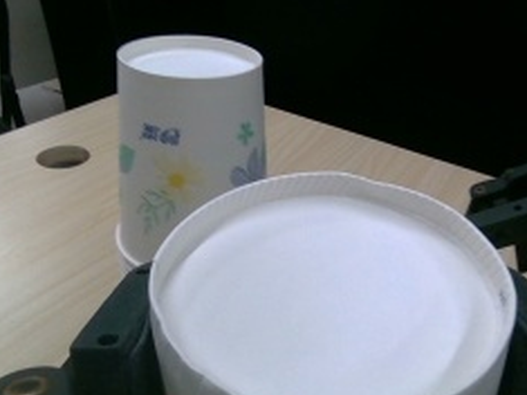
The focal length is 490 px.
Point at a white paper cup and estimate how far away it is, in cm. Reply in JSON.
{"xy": [333, 290], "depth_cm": 8.0}
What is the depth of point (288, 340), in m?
0.074
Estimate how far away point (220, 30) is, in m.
1.055
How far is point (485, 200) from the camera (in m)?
0.240
